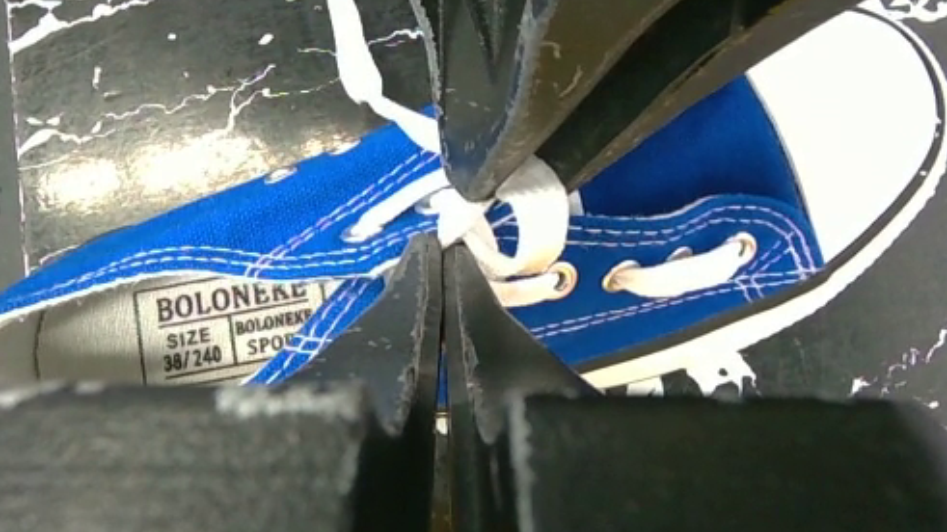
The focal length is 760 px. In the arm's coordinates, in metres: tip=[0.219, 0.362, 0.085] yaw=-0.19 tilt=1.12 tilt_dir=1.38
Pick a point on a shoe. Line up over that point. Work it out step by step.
Shoe: pixel (652, 272)
Where the gripper would land: (438, 258)
Gap right in the picture: about 0.047 m
Gap up in the picture: about -0.001 m
Picture right, in the arm's axes = (cos(yaw), sin(yaw)) = (cos(-0.19), sin(-0.19)) = (0.982, -0.189)
Picture up, in the arm's axes = (-sin(yaw), cos(yaw)) = (0.189, 0.982)
Move = gap right * picture right + gap up * picture up = 0.047 * (0.982, -0.189) + (-0.001) * (0.189, 0.982) = (0.046, -0.010) m
Goal = tip + move = (0.219, 0.362) + (0.046, -0.010) = (0.265, 0.352) m
Length of the move = sqrt(0.046^2 + (-0.010)^2) = 0.047 m
Lined up already (within 0.02 m)? 0.047 >= 0.02, so no
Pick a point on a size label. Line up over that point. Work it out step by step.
Size label: pixel (205, 330)
Where the gripper would land: (438, 258)
Gap right in the picture: about -0.063 m
Gap up in the picture: about -0.011 m
Picture right, in the arm's axes = (cos(yaw), sin(yaw)) = (cos(-0.19), sin(-0.19)) = (0.982, -0.189)
Picture up, in the arm's axes = (-sin(yaw), cos(yaw)) = (0.189, 0.982)
Move = gap right * picture right + gap up * picture up = -0.063 * (0.982, -0.189) + (-0.011) * (0.189, 0.982) = (-0.064, 0.001) m
Goal = tip + move = (0.219, 0.362) + (-0.064, 0.001) = (0.155, 0.363) m
Length of the move = sqrt((-0.064)^2 + 0.001^2) = 0.064 m
Lined up already (within 0.02 m)? 0.064 >= 0.02, so no
